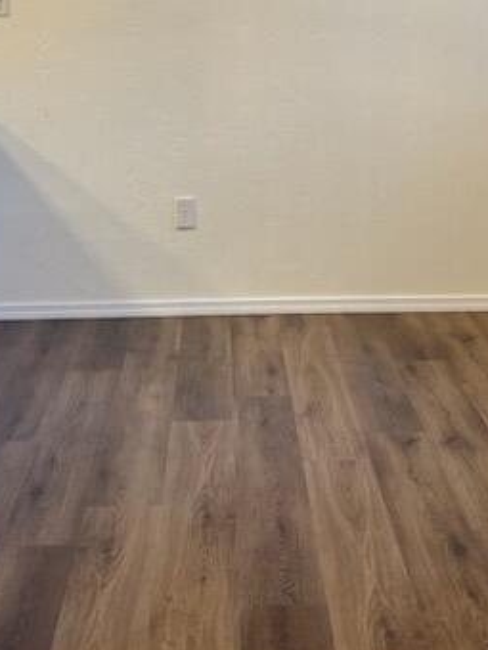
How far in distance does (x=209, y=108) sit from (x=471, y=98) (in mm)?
984

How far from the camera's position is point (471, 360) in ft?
12.2

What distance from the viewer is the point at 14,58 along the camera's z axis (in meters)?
3.94

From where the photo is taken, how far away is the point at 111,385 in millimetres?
3526

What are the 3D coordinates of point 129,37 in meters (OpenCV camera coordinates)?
(-0.42, -1.06, 3.92)

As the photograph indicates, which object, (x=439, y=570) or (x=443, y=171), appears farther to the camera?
(x=443, y=171)

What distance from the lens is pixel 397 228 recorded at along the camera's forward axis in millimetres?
4157

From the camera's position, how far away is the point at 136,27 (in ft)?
12.8

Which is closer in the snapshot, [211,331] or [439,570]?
[439,570]

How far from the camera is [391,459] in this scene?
2.97 metres

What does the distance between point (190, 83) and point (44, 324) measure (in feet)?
3.51

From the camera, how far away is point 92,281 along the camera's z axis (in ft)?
13.8

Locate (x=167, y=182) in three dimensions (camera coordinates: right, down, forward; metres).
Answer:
(-0.29, -0.54, 4.08)

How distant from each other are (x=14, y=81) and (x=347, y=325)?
5.04 feet

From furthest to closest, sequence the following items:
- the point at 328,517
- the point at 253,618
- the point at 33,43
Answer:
the point at 33,43 > the point at 328,517 > the point at 253,618

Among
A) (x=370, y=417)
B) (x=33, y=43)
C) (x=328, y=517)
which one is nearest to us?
(x=328, y=517)

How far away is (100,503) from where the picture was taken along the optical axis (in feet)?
9.01

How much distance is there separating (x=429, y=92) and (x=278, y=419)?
1502 millimetres

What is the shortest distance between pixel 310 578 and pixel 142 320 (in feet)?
6.40

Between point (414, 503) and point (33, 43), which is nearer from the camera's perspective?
point (414, 503)

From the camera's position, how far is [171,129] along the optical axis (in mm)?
4027

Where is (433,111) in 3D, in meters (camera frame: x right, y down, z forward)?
(0.71, -0.80, 4.03)

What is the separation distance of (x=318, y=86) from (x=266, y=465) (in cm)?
165
